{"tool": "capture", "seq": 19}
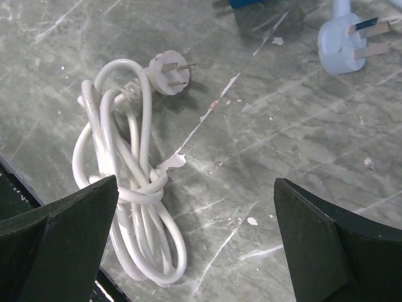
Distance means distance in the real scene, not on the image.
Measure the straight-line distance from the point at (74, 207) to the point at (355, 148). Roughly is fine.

18 cm

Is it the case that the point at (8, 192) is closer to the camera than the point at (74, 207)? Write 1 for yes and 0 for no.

0

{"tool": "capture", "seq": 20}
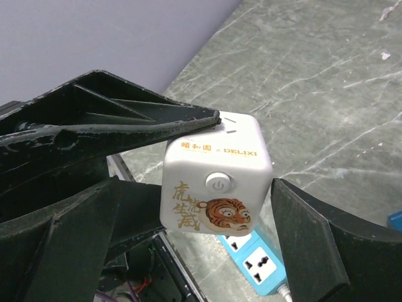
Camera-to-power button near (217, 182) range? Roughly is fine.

13 cm

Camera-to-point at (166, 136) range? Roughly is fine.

14 cm

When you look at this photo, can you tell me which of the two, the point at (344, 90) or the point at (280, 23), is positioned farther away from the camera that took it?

the point at (280, 23)

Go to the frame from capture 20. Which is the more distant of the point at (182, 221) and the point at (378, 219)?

the point at (378, 219)

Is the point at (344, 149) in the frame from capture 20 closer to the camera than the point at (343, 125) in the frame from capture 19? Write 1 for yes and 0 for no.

0

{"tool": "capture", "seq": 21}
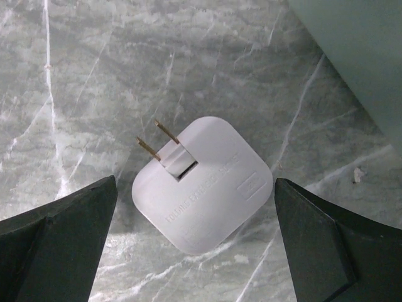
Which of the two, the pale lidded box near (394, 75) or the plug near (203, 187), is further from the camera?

the plug

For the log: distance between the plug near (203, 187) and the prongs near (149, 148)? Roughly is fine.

4 cm

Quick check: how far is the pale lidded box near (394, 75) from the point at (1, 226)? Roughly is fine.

15 cm

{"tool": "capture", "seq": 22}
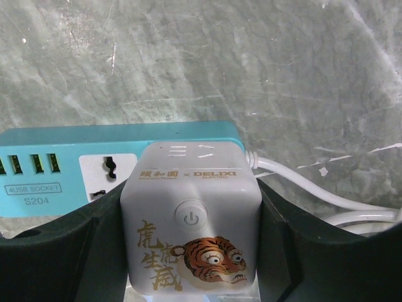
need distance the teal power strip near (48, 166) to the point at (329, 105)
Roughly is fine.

18 cm

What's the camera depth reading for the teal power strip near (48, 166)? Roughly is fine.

16 cm

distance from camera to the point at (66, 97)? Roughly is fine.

18 cm

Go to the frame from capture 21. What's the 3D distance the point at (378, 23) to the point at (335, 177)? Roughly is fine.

9 cm

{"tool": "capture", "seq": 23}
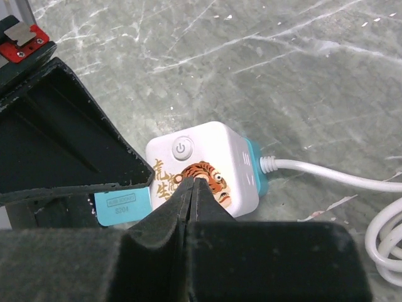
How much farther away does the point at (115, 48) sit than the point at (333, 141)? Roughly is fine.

10 cm

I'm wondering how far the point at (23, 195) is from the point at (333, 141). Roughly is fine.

21 cm

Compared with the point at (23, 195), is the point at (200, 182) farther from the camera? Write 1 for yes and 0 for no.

1

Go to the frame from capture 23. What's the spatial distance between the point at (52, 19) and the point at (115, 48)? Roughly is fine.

12 cm

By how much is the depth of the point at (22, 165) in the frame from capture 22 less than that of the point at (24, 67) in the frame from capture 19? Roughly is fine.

13 cm

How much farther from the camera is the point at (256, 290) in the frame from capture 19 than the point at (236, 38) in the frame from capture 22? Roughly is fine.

5 cm

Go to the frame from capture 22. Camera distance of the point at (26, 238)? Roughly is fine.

7 cm

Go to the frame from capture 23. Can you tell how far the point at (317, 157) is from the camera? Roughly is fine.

22 cm

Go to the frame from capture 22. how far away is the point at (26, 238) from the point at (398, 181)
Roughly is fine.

25 cm

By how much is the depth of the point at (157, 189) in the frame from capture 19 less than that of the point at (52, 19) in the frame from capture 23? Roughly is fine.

15 cm

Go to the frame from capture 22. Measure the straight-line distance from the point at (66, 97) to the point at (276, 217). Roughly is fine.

15 cm

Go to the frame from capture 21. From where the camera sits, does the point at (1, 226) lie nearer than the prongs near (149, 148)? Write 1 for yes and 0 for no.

1

